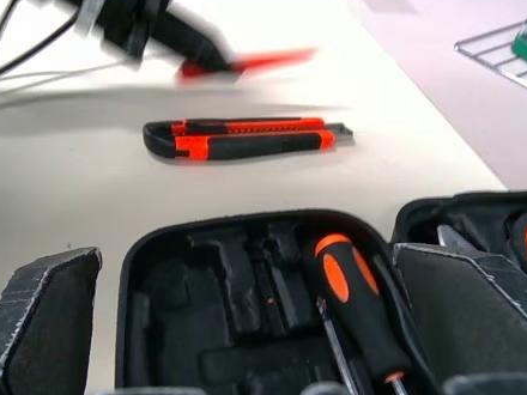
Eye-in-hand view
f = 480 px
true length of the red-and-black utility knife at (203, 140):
15.2 centimeters.
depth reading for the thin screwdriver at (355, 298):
22.9 centimeters.
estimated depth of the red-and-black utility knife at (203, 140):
32.6 centimeters.
